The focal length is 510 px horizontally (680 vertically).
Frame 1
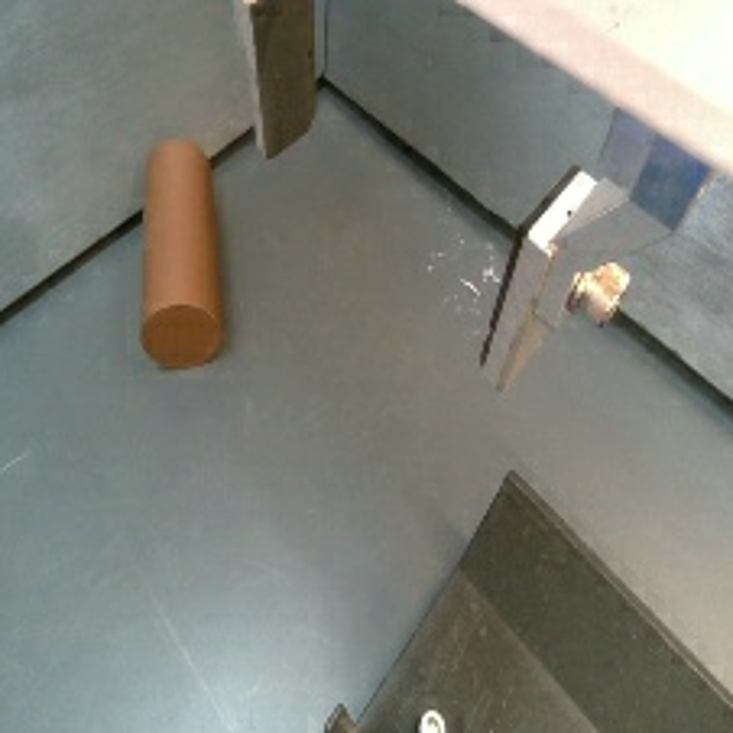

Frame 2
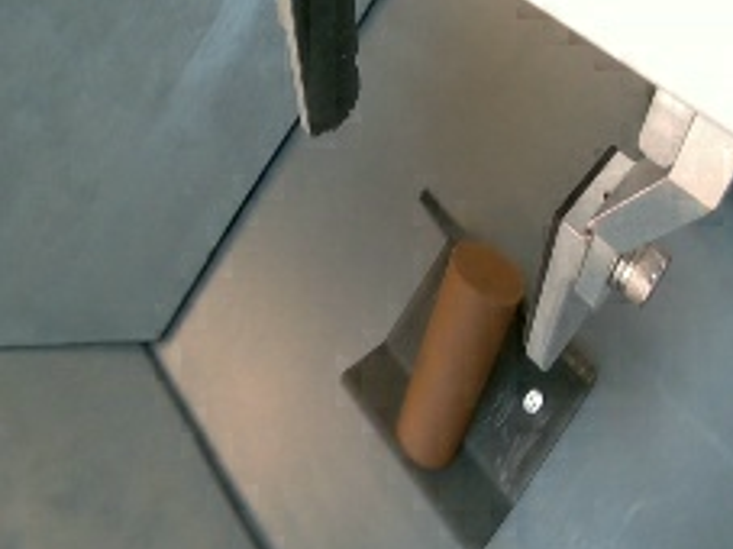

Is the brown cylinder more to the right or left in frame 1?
left
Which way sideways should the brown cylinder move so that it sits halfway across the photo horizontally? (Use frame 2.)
left
